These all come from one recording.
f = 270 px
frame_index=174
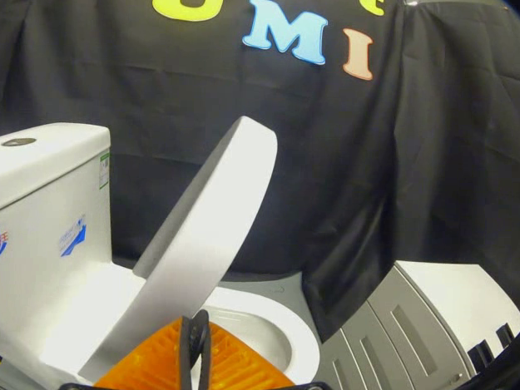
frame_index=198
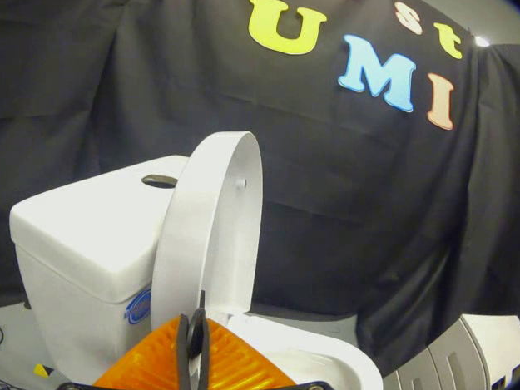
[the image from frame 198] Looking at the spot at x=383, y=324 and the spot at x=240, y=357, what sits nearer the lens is the spot at x=240, y=357.
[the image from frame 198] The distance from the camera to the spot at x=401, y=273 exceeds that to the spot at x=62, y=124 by 38 centimetres.
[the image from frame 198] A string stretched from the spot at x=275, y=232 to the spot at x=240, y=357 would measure 97 centimetres.
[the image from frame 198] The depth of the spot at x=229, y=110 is 96 centimetres.
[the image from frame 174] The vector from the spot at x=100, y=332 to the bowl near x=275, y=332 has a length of 30 centimetres.
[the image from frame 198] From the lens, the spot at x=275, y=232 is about 106 centimetres away.
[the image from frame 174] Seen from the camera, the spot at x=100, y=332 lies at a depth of 29 centimetres.
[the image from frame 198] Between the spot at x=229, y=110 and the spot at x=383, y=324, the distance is 130 centimetres.
